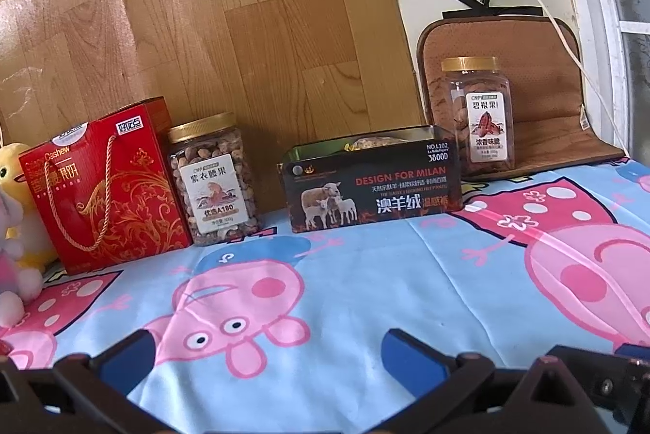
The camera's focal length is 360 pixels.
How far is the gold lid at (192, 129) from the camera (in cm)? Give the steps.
Physical span ≈ 8.5 cm
Edge pixels: (167, 137), (235, 118)
Span in pixels = √((235 - 167)² + (137 - 118)²) = 71 px
Distance from the camera = focal length · physical span / span in pixels = 360 · 8.5 / 71 = 43.1 cm
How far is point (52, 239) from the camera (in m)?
0.442
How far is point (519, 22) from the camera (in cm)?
40.9
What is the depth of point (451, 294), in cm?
23.9
